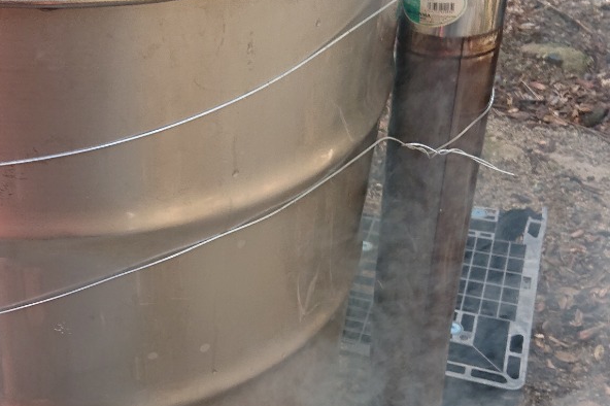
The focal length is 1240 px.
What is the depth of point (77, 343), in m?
1.063
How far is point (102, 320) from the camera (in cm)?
105.5
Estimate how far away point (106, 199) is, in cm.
100.3
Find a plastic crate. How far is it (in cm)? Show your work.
Location: (477, 296)
Edges: (344, 327), (537, 281)
Size in the image = sqrt((537 - 344)**2 + (327 - 281)**2) = 198 px
Real size ~ 30.0 cm
Depth = focal length * real size / size in the image = 1240 * 30.0 / 198 = 187.9 cm
